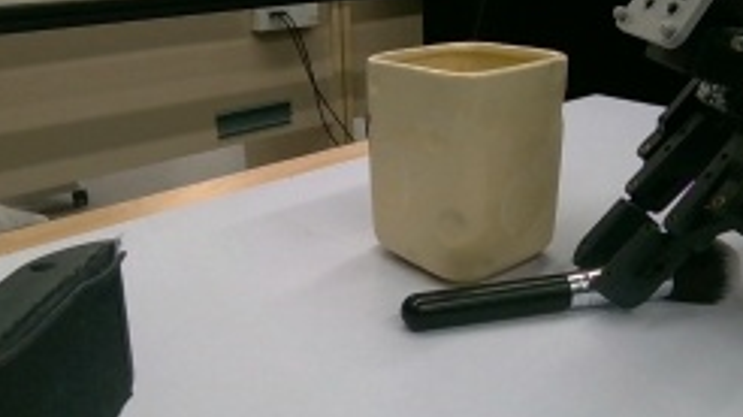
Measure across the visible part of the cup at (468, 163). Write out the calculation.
True size ≈ 9.5 cm
Edges: (373, 163), (557, 163)
Size in the image = 557 - 373 = 184 px
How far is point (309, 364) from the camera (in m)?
0.279
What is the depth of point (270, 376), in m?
0.272
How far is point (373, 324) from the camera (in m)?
0.306
